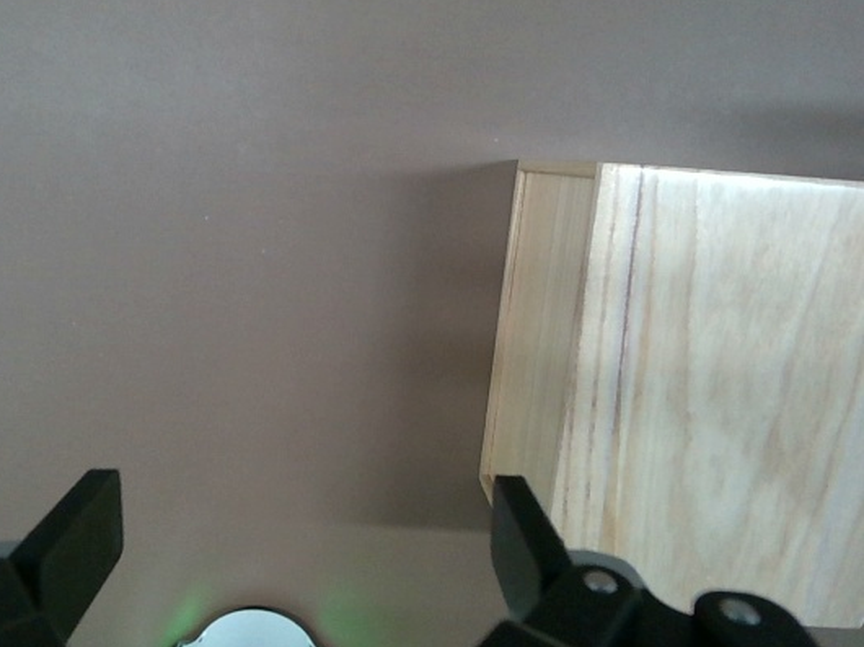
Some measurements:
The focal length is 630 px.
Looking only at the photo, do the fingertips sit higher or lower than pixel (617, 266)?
Lower.
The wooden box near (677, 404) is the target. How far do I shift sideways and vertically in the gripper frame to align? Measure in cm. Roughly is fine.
25 cm to the right; 6 cm down.
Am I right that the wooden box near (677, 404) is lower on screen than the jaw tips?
No.
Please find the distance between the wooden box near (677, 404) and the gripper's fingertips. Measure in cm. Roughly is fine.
38 cm.
